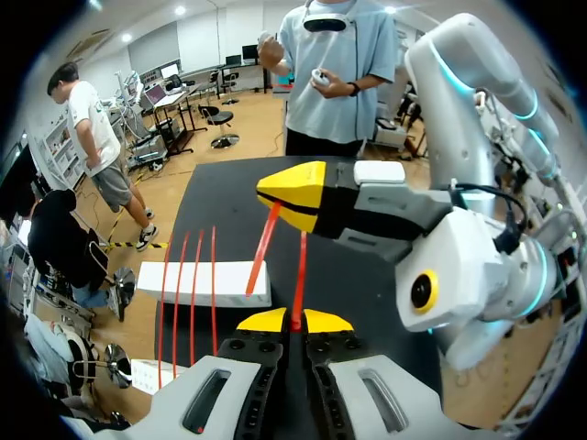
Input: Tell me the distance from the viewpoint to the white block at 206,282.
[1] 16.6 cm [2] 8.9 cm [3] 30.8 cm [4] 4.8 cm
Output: [3]
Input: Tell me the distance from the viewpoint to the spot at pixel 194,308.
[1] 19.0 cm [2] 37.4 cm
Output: [2]
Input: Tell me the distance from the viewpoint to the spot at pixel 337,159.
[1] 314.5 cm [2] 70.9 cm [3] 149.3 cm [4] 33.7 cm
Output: [2]
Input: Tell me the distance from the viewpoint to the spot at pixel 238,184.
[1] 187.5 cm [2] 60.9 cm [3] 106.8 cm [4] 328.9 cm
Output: [2]
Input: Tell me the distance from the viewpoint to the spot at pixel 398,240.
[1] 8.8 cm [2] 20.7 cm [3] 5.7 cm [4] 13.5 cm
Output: [4]
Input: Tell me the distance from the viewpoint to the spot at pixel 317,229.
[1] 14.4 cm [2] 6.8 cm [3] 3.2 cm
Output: [1]
